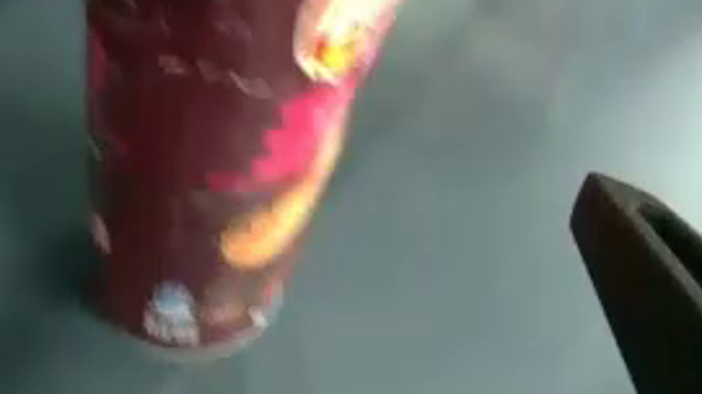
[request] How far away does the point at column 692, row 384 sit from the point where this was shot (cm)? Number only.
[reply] 10.6
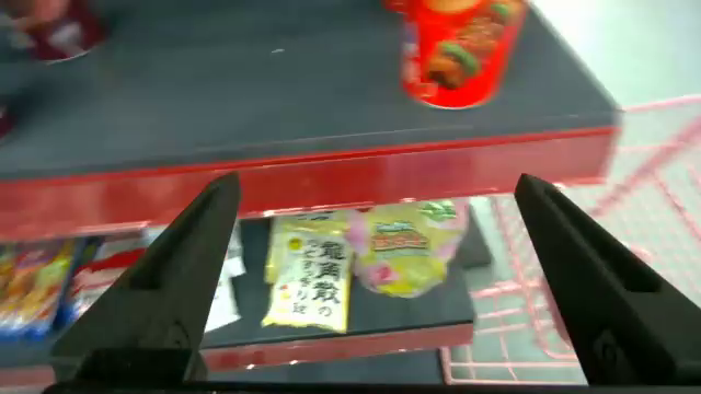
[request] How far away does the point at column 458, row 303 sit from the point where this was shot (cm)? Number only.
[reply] 57.1
